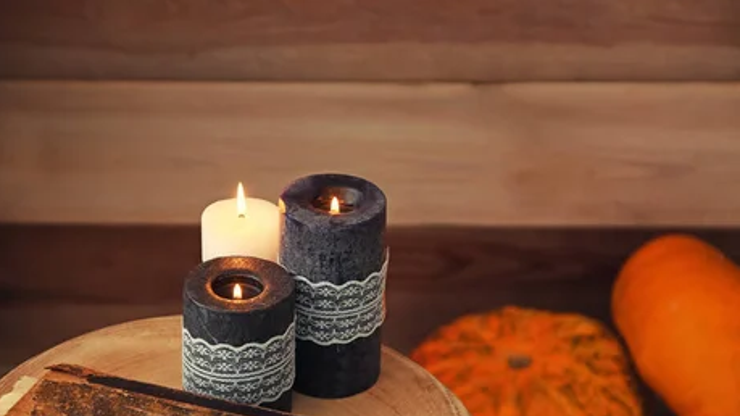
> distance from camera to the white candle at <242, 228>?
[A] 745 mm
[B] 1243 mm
B
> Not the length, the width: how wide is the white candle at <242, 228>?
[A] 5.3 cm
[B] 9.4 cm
A
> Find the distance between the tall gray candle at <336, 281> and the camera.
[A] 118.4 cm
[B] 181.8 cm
A
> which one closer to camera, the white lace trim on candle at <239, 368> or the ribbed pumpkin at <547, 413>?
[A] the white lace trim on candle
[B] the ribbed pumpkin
A
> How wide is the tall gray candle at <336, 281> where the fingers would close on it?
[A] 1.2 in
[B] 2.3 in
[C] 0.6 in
B
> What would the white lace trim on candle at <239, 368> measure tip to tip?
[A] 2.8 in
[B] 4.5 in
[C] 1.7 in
A
